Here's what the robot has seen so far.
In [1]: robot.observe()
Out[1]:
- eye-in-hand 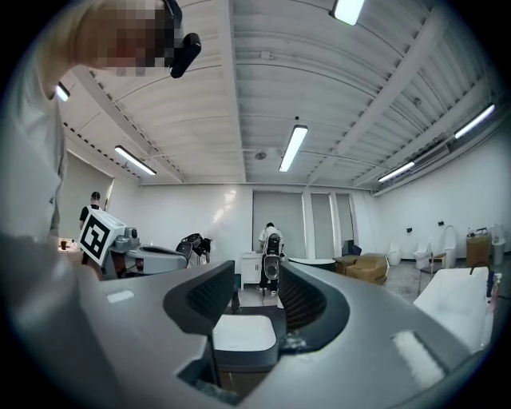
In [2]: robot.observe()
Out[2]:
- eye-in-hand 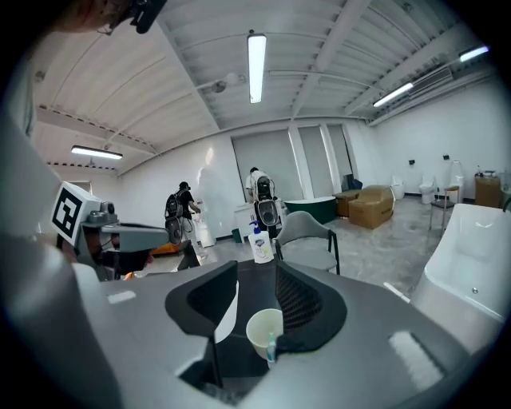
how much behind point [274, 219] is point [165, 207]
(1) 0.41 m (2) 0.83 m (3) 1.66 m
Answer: (2) 0.83 m
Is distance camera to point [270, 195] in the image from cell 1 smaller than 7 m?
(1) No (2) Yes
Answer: (2) Yes
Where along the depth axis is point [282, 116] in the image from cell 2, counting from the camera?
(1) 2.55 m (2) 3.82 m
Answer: (1) 2.55 m
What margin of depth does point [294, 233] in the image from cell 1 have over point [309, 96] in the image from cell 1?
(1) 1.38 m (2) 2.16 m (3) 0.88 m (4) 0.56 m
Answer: (2) 2.16 m
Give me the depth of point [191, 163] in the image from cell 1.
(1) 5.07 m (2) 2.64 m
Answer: (2) 2.64 m
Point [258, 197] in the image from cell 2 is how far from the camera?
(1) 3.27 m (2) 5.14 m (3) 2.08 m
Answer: (3) 2.08 m
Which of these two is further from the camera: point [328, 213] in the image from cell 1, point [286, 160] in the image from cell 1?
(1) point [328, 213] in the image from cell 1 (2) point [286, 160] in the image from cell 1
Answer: (1) point [328, 213] in the image from cell 1
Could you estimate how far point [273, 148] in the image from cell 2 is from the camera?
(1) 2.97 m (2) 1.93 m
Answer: (1) 2.97 m
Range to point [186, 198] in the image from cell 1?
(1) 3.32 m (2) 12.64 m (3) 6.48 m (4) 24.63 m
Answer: (1) 3.32 m
